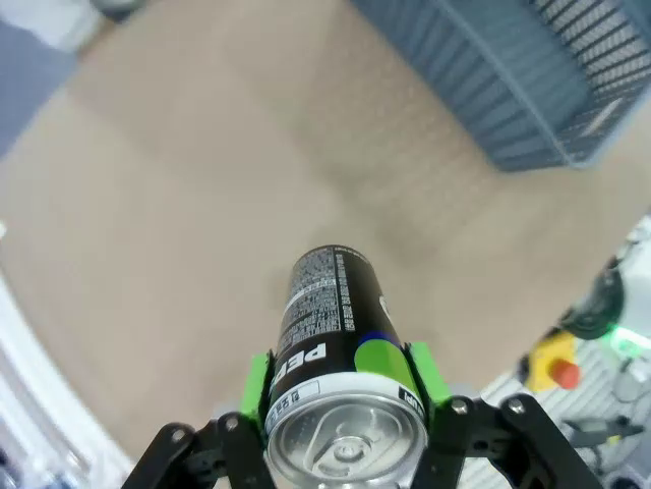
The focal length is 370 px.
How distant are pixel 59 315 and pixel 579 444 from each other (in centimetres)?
81.8

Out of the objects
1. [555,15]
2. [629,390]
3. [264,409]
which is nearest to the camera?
[264,409]

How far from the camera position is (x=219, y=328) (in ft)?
1.161

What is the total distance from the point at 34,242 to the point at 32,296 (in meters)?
0.066

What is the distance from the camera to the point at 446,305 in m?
0.360

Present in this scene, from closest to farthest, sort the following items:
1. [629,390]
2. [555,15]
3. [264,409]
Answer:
[264,409] → [555,15] → [629,390]

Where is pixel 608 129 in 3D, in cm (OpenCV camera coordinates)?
(23.3, -11.3, 23.4)

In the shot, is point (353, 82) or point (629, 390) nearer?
point (353, 82)

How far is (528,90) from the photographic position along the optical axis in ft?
1.126

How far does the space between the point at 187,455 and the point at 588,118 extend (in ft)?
1.449

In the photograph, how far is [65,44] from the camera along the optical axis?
318mm

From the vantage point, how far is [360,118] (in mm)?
344

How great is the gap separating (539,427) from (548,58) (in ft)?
1.439

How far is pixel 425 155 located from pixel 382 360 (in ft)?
0.922

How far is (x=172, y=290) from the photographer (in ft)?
1.145

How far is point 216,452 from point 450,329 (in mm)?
310

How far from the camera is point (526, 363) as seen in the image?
515mm

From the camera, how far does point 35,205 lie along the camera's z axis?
334mm

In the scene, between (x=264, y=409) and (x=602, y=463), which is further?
(x=602, y=463)

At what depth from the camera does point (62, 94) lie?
1.068 ft

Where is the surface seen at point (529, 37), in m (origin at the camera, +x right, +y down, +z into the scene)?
(0.236, -0.272, 0.339)

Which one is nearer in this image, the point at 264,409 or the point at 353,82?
the point at 264,409

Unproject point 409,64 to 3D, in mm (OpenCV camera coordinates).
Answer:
(80, -207, 340)
